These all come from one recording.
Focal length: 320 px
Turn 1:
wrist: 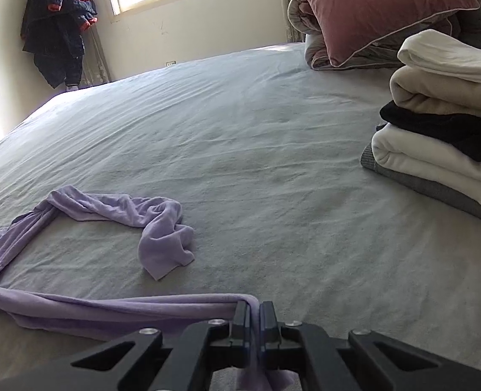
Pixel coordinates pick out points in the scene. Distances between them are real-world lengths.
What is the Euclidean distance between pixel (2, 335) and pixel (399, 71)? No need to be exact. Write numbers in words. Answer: twenty-one inches
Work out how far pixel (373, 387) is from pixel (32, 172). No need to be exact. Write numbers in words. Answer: thirty-three inches
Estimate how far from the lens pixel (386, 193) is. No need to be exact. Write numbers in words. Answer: thirteen inches
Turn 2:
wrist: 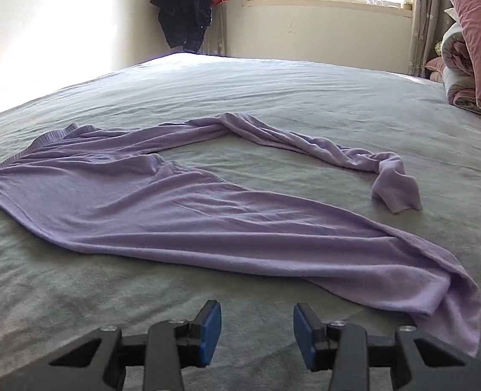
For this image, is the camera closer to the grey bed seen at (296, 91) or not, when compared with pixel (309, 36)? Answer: yes
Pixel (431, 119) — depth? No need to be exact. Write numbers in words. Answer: twenty-three inches
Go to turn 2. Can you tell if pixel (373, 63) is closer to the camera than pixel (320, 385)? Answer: no
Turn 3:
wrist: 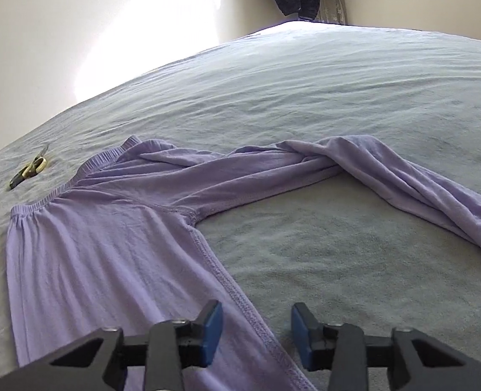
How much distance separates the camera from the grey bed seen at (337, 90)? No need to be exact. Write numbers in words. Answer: nineteen inches
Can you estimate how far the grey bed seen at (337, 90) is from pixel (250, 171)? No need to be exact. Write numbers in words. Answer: eleven inches
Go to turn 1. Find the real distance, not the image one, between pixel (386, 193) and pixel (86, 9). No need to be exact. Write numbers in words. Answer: one hundred six inches
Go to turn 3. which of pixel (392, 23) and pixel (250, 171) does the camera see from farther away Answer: pixel (392, 23)
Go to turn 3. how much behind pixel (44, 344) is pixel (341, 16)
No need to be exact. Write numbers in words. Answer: eighty inches
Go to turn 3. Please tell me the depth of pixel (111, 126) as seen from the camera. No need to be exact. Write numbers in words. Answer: twenty-four inches
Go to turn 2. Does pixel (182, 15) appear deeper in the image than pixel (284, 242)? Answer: yes
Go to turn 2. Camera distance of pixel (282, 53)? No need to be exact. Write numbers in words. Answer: ninety-nine inches
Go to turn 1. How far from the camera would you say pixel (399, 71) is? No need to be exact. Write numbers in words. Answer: twelve inches
